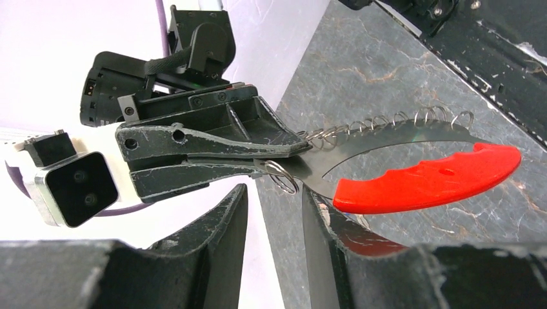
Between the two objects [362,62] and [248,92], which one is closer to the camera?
[248,92]

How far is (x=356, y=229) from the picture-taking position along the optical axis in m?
0.088

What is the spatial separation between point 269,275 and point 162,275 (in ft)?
2.908

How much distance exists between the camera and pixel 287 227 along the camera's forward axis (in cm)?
81.2

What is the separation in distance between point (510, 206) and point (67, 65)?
3.072 feet

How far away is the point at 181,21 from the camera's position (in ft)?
0.877

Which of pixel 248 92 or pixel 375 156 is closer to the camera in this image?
pixel 248 92

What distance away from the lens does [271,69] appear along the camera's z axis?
0.885 metres

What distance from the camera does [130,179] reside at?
0.189 meters

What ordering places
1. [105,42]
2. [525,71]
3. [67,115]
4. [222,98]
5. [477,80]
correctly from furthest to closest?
[67,115]
[105,42]
[477,80]
[525,71]
[222,98]

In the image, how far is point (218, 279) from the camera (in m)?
0.074

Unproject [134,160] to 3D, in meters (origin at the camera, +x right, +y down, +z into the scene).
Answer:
(-0.093, 0.003, 0.180)

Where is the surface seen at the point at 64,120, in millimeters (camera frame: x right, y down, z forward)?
(-616, -100, 798)

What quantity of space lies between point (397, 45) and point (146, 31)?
0.602 metres

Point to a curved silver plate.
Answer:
[361,154]

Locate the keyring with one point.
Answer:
[400,183]

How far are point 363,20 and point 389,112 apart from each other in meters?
0.233

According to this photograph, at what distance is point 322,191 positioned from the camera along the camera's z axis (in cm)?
13.6

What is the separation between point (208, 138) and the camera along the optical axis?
0.164m
